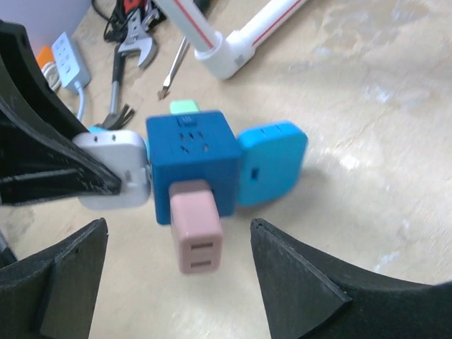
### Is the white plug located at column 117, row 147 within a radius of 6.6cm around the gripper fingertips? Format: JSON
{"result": false}

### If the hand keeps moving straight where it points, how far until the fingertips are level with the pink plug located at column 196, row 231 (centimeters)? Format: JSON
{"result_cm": 1.1}

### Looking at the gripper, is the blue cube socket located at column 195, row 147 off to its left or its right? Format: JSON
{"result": "right"}

